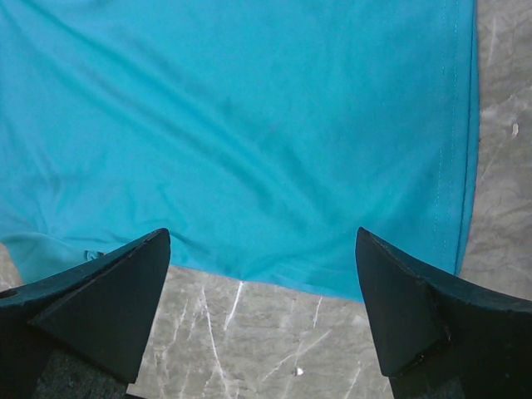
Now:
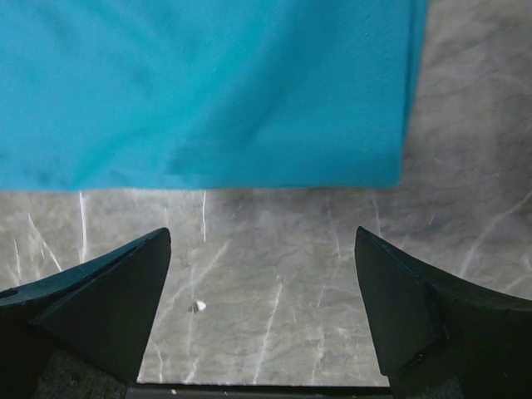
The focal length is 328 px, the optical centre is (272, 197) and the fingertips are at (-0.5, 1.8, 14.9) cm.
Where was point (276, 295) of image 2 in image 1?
[355, 375]
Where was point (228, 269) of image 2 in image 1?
[325, 349]
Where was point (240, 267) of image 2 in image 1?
[334, 349]
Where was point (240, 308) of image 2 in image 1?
[327, 380]
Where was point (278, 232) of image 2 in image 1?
[364, 331]
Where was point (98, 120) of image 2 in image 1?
[270, 244]
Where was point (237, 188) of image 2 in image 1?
[344, 299]
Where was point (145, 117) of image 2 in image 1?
[299, 249]
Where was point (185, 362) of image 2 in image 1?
out of view
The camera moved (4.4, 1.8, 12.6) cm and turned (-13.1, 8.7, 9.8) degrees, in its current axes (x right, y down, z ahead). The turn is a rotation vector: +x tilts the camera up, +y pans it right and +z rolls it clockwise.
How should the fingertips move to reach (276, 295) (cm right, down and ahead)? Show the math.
Match in image 1: (355, 375)
Lens distortion: small
Corrected for the turn = (355, 375) rotated by (13.1, -8.7, -9.8) degrees = (319, 273)
Shift in x = 319 - 276 = 43 px
Pixels from centre = 319 - 272 = 47 px
Depth = (focal length × move right - pixels from centre × move ahead) / shift = (328 × 4.4 - 47 × 12.6) / 43 = (1443.2 - 592.2) / 43 = 851 / 43 = 19.8 cm
Right of the camera = (x - centre x) × depth / focal length = (276 - 272) × 19.8 / 328 = 0.2 cm
Down from the camera = (y - centre y) × depth / focal length = (295 - 197) × 19.8 / 328 = 5.9 cm
From the fingertips = (right, down, depth) - fingertips = (0.2, 5.9, 19.8) - (-0.5, 1.8, 14.9) = (0.7, 4.1, 4.9) cm
Is that point where the fingertips would close? no
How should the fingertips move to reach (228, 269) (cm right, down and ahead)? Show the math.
Match in image 1: (325, 349)
Lens distortion: small
Corrected for the turn = (325, 349) rotated by (13.1, -8.7, -9.8) degrees = (290, 258)
Shift in x = 290 - 228 = 62 px
Pixels from centre = 290 - 272 = 18 px
Depth = (focal length × move right - pixels from centre × move ahead) / shift = (328 × 4.4 - 18 × 12.6) / 62 = (1443.2 - 226.8) / 62 = 1216.4 / 62 = 19.6 cm
Right of the camera = (x - centre x) × depth / focal length = (228 - 272) × 19.6 / 328 = -2.6 cm
Down from the camera = (y - centre y) × depth / focal length = (269 - 197) × 19.6 / 328 = 4.3 cm
From the fingertips = (right, down, depth) - fingertips = (-2.6, 4.3, 19.6) - (-0.5, 1.8, 14.9) = (-2.1, 2.5, 4.7) cm
Is that point where the fingertips would close? no
